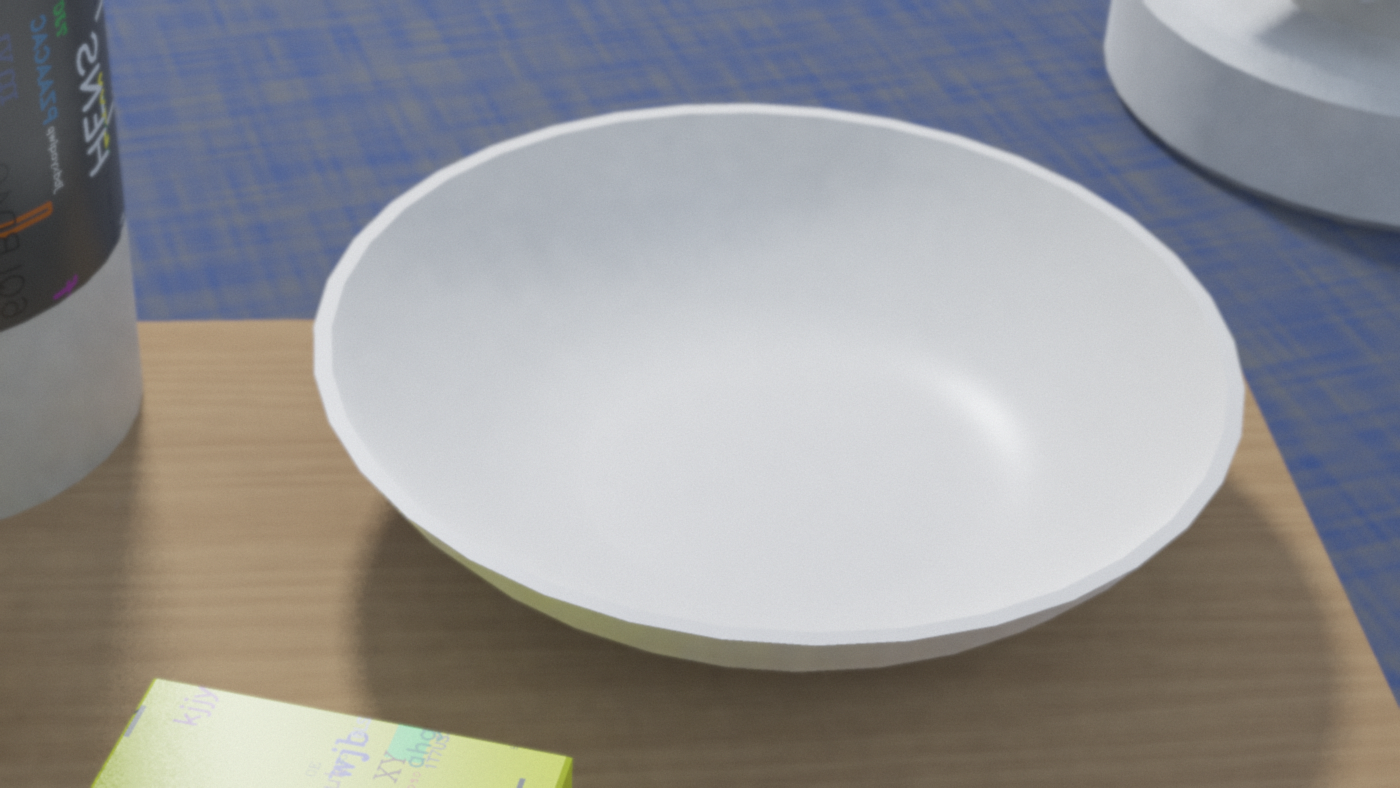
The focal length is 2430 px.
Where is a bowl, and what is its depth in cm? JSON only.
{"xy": [778, 383], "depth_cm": 48.8}
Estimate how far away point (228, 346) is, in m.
0.496
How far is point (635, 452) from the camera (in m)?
0.467
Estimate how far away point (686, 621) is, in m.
0.379
